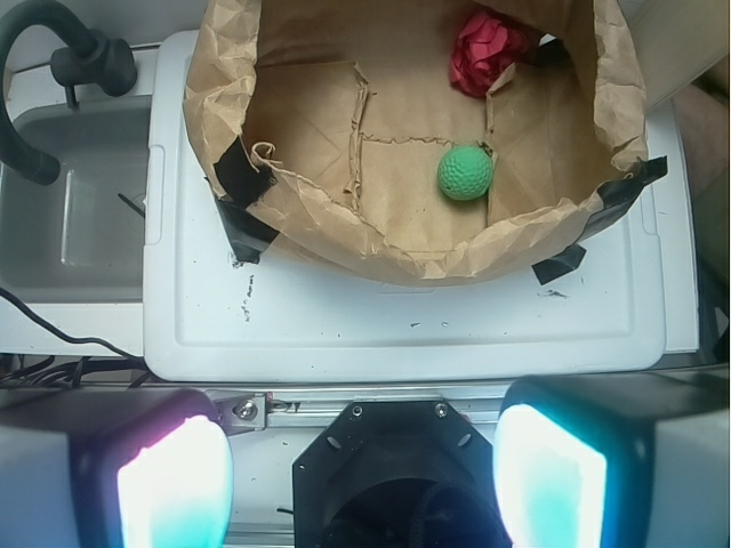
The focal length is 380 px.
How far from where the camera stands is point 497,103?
0.944 feet

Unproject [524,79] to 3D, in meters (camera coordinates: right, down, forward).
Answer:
(0.141, -0.159, 0.287)

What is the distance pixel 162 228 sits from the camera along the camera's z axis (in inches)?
11.92

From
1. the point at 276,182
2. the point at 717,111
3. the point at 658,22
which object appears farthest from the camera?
the point at 717,111

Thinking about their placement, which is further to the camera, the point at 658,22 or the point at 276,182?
the point at 658,22

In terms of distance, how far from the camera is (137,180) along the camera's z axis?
1.046 feet

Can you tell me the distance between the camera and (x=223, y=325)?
0.293 meters

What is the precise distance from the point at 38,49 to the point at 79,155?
12.4 cm

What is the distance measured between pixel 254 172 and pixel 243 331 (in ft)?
0.495

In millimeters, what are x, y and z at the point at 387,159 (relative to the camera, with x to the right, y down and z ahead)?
(32, -95, 297)

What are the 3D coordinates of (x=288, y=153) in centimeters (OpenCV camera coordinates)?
(-4.7, -10.0, 29.8)

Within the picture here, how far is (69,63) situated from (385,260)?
1.079 ft

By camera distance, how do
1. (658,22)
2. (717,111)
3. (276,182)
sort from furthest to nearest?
(717,111) → (658,22) → (276,182)

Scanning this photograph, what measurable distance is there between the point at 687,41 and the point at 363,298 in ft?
0.968

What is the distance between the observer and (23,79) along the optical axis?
1.096 ft

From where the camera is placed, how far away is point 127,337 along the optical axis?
0.998 feet

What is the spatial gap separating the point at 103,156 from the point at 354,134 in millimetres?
225

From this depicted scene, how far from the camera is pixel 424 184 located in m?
0.295

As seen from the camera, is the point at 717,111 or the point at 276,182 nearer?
the point at 276,182

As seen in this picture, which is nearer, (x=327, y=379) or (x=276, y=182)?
(x=276, y=182)

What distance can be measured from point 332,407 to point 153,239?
0.197 m

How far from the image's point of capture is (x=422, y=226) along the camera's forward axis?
11.49 inches

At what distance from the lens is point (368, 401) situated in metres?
0.279
